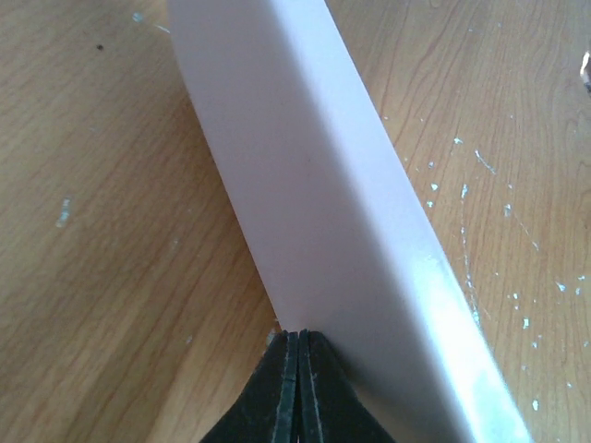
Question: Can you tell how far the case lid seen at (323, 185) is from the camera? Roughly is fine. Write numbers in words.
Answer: Seven centimetres

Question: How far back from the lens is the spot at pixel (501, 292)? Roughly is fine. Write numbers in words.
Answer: Twenty centimetres

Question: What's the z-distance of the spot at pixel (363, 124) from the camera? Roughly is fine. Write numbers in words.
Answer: Seven centimetres

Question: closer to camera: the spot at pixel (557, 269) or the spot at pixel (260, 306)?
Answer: The spot at pixel (260, 306)

